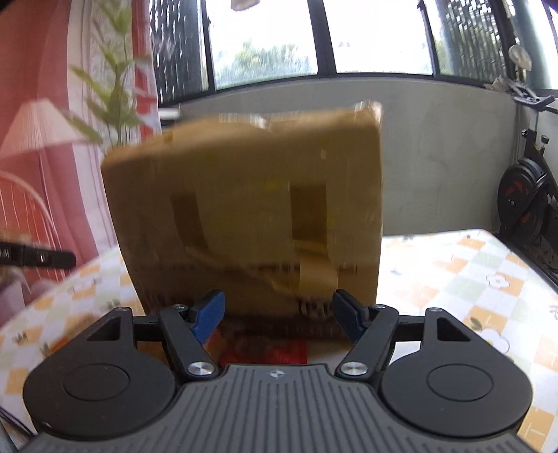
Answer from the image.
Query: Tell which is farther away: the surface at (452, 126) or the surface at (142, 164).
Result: the surface at (452, 126)
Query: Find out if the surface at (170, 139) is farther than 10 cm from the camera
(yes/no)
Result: yes
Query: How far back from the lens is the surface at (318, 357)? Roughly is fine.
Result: 24 cm
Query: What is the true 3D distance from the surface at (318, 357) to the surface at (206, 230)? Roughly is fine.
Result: 17 cm
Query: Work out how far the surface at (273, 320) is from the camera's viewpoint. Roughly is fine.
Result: 26 cm
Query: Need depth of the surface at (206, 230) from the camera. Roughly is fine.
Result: 23 cm
